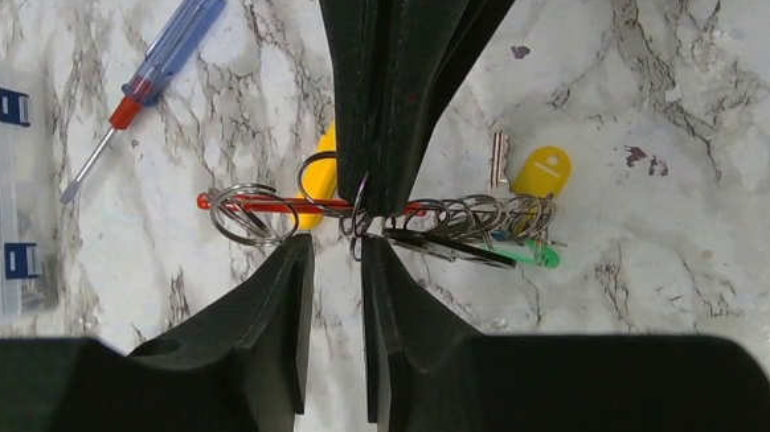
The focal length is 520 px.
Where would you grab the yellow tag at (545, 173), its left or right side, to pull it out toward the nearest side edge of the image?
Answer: right
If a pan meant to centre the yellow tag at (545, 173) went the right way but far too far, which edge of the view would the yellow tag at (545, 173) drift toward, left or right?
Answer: left
